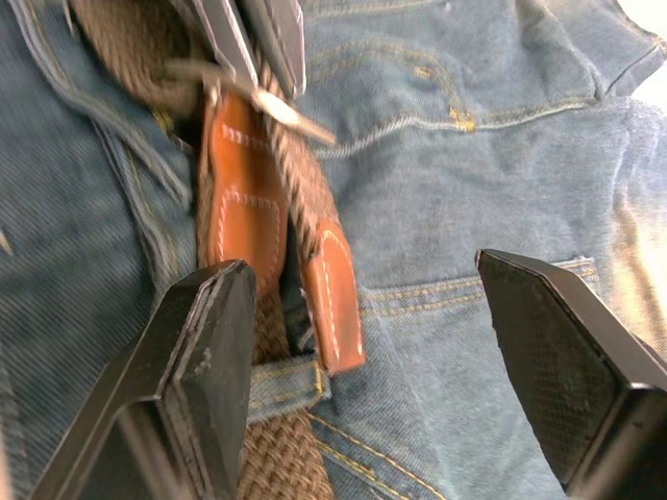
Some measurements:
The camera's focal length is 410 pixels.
Operator: From where this photo was taken, how far away is the spot at pixel (255, 194)?
Options: 218 millimeters | 114 millimeters
Robot: 114 millimeters
Operator: camera to the spot at pixel (532, 185) distance pls
Options: 201 millimeters | 138 millimeters
Robot: 201 millimeters
Operator: How far is the spot at pixel (103, 326) from me, looking through this camera?
Options: 51 millimeters | 214 millimeters | 25 millimeters | 104 millimeters
Robot: 104 millimeters
Operator: Compared with the spot at pixel (361, 253), is the spot at pixel (444, 60) closer to the camera?
Options: Yes | No
Robot: No
Operator: Please tell me whether the spot at pixel (28, 50) or the spot at pixel (501, 409) is farther from the camera.
Options: the spot at pixel (28, 50) | the spot at pixel (501, 409)
Robot: the spot at pixel (501, 409)
